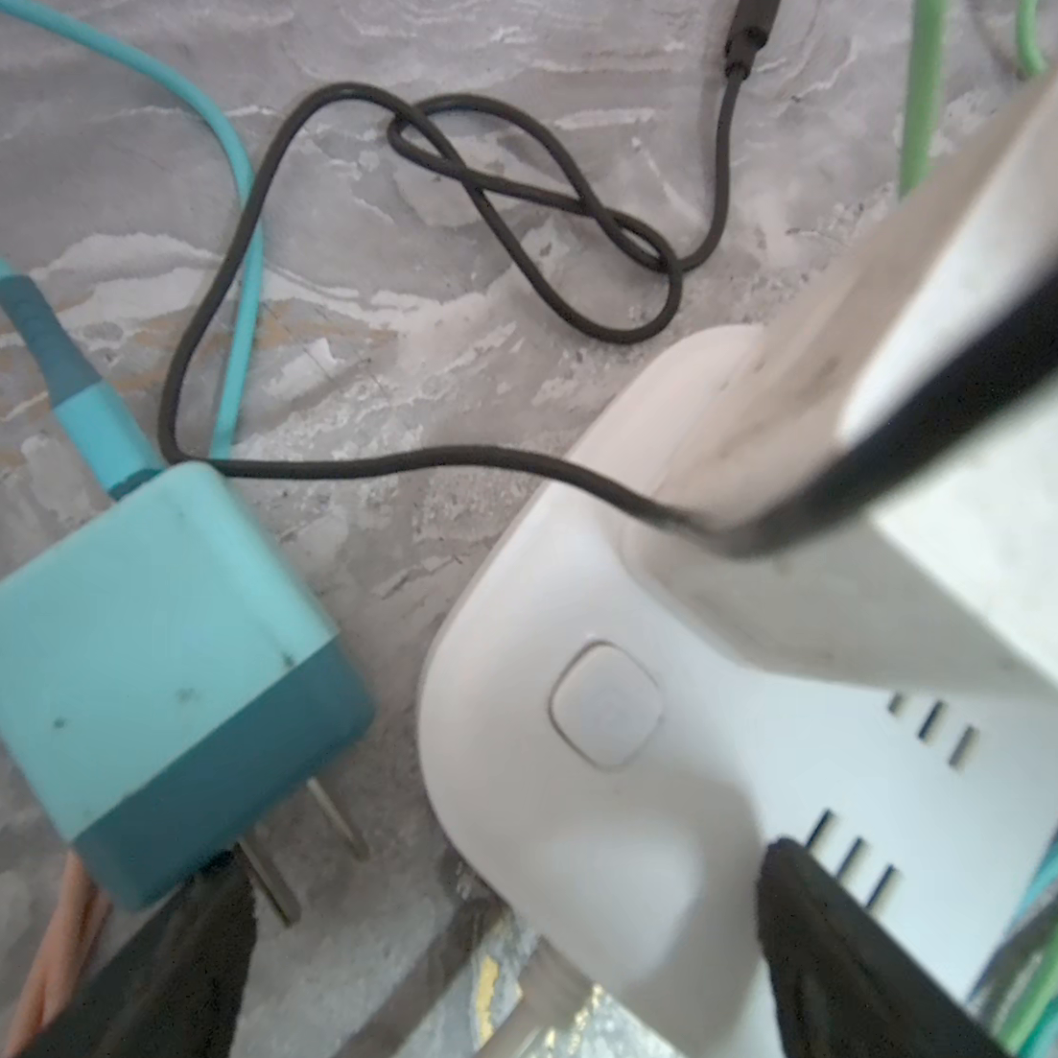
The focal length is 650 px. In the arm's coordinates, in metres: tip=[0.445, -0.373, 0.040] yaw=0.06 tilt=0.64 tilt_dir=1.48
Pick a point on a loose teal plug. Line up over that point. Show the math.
Loose teal plug: at (156, 679)
Spot straight below the gripper: (498, 881)
Error right in the image ≈ -0.046 m
Error up in the image ≈ 0.028 m
Image right, in the arm's axes = (cos(yaw), sin(yaw)) = (cos(0.06), sin(0.06)) = (0.998, 0.060)
Image up, in the arm's axes = (-sin(yaw), cos(yaw)) = (-0.060, 0.998)
Move = error right × image right + error up × image up = -0.046 × (0.998, 0.060) + 0.028 × (-0.060, 0.998) = (-0.048, 0.025) m
Goal = tip + move = (0.445, -0.373) + (-0.048, 0.025) = (0.397, -0.348) m
Length of the move = √((-0.048)² + 0.025²) = 0.054 m
Lined up already (within 0.02 m)? 0.054 ≥ 0.02, so no
